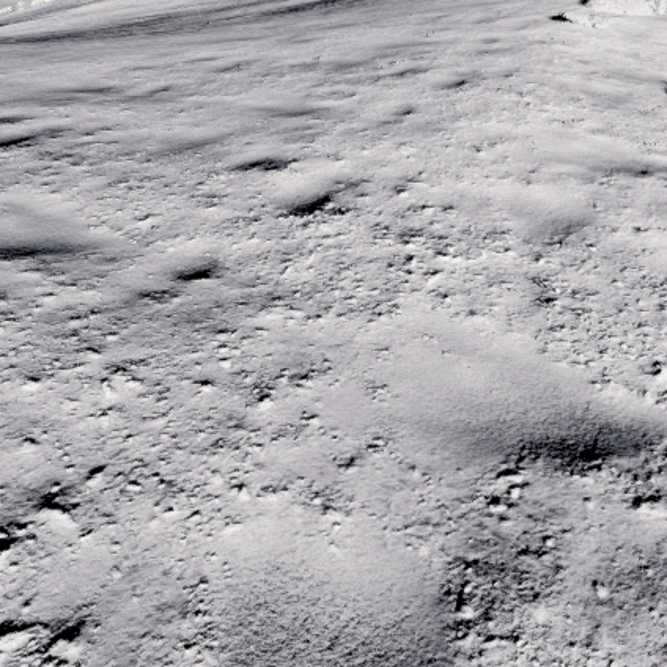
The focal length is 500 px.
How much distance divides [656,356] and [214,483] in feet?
9.14

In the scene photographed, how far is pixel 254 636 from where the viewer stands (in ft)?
5.52

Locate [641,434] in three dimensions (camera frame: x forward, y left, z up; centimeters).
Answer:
(259, -163, -54)

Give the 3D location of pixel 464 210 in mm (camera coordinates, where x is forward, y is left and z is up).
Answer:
(4591, -1183, 1090)

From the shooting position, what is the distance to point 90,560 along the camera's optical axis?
1.90 m

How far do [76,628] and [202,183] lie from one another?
4.22 m

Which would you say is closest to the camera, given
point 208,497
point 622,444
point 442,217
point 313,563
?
point 313,563

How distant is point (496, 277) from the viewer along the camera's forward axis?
3.85m

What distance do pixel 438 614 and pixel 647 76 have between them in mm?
9561

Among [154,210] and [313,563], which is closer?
[313,563]

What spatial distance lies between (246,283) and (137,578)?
2290mm

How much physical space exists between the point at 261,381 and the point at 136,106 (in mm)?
6294

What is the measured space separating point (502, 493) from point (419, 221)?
276 cm

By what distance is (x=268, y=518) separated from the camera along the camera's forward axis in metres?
2.08

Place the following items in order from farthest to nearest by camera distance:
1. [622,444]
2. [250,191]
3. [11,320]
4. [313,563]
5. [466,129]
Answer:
1. [466,129]
2. [250,191]
3. [11,320]
4. [622,444]
5. [313,563]

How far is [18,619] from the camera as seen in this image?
5.60 feet

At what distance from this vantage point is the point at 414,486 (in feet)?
7.38

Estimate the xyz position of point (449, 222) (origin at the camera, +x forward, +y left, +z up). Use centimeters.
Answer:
(442, -100, 94)

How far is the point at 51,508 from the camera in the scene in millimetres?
2080

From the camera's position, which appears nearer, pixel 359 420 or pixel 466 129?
pixel 359 420

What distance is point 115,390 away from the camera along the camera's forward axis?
2.70m

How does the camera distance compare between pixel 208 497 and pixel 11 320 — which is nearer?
pixel 208 497

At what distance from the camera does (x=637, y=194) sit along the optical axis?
16.2 ft
